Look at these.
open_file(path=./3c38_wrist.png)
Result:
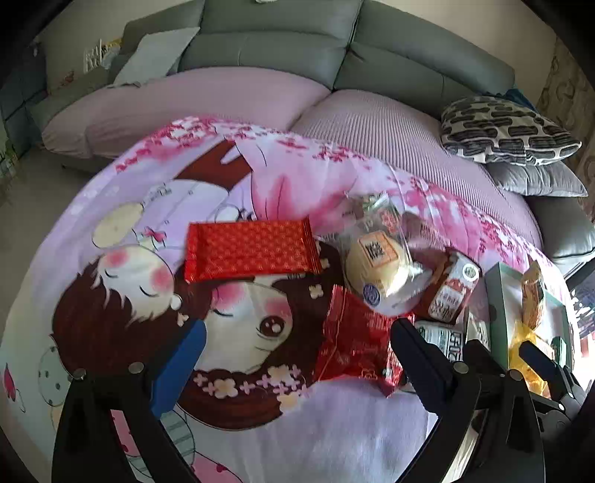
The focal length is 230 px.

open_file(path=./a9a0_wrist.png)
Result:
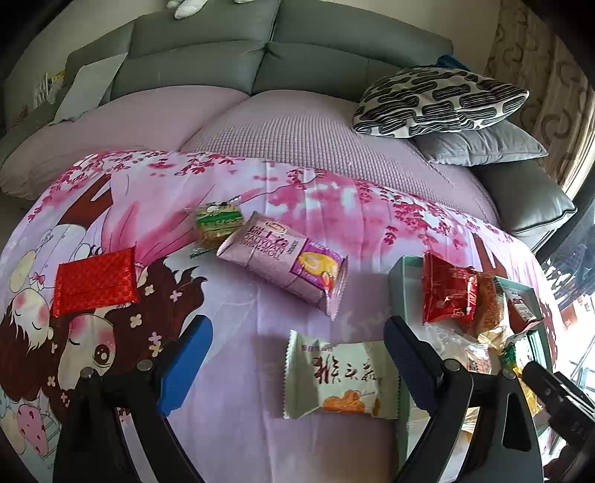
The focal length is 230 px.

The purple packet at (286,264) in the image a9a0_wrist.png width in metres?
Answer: A gripper closing on the purple packet at (286,264) in the image a9a0_wrist.png needs an opening of about 0.048 m.
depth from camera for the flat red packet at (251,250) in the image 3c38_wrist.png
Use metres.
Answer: The distance from the camera to the flat red packet at (251,250) in the image 3c38_wrist.png comes out to 0.199 m.
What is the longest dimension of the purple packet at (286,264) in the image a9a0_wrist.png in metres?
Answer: In real life, the purple packet at (286,264) in the image a9a0_wrist.png is about 0.103 m long.
